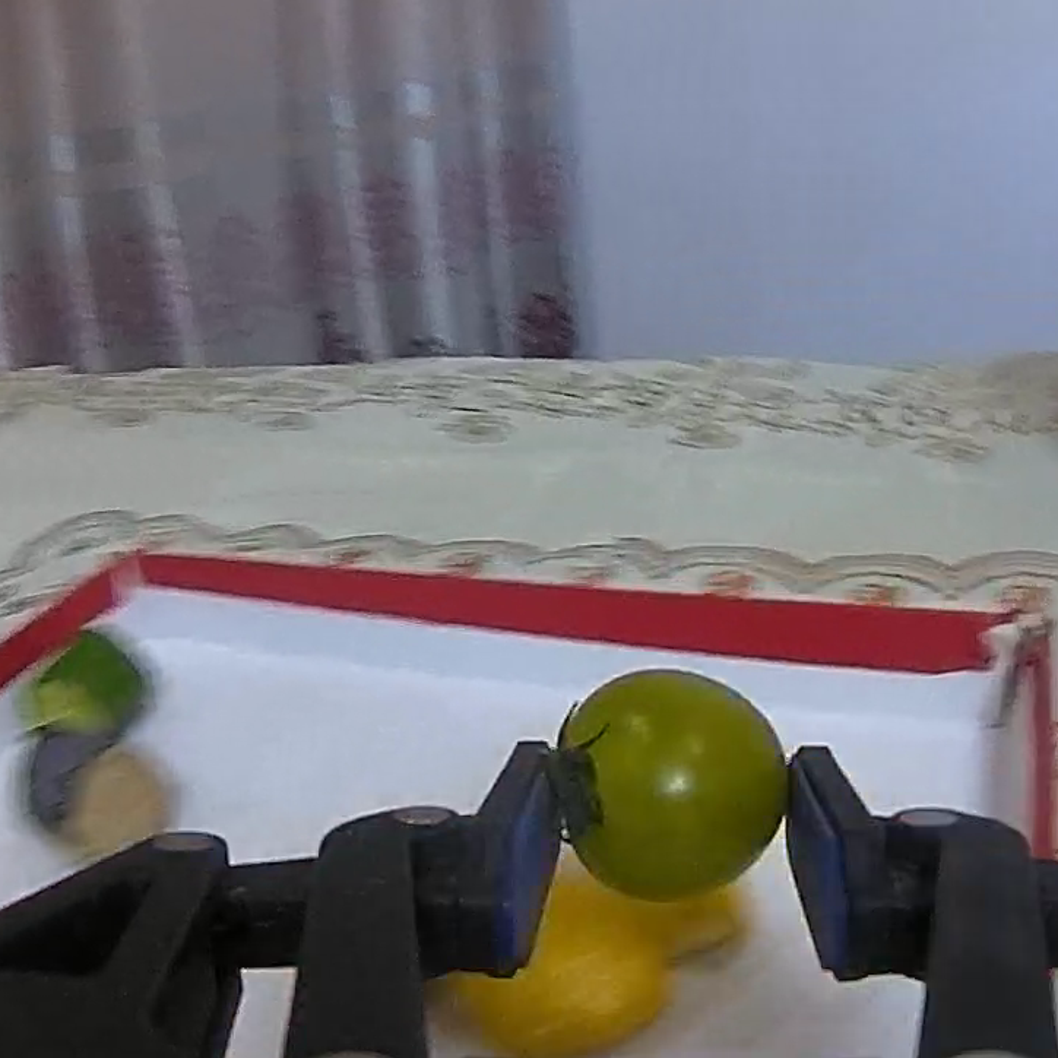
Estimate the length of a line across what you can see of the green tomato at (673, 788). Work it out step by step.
True span ≈ 2.9 cm
Edge pixels: (661, 669), (685, 896)
Apparent span = √((685 - 661)² + (896 - 669)²) = 228 px
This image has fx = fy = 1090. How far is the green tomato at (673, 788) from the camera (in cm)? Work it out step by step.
Distance from the camera = focal length · true span / apparent span = 1090 · 2.9 / 228 = 13.9 cm
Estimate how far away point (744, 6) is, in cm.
114.9
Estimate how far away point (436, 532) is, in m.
0.452
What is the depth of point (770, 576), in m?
0.397
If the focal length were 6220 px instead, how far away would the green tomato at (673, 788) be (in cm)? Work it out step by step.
Distance from the camera = focal length · true span / apparent span = 6220 · 2.9 / 228 = 79.1 cm
